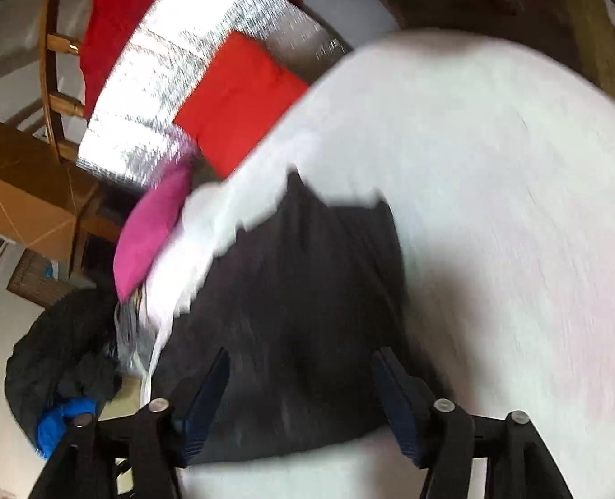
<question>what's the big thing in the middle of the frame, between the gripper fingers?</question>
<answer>It's a crumpled piece of black fabric that looks like a garment.</answer>
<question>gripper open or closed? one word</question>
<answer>Open</answer>
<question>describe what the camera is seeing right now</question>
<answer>A two-fingered gripper is over a white surface with a crumpled dark cloth on it, with red and pink cushion-like items, something shiny and silver, and wooden furniture toward the upper left.</answer>
<question>In this picture, how far from the camera is the white sheet at (496,184)?</question>
<answer>approximately 18.9 cm</answer>
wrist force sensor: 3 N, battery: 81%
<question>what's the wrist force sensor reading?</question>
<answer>The wrist force sensor reads 3 N.</answer>
<question>distance camera the spot at (213,80)</question>
<answer>approximately 73.9 cm</answer>
<question>Depth-wise, which is further back, the spot at (425,372) or the spot at (386,175)?</question>
<answer>the spot at (386,175)</answer>
<question>If you measured straight from the spot at (263,178) to the white sheet at (496,184) with a ruler, what would you get?</question>
<answer>approximately 44.7 cm</answer>
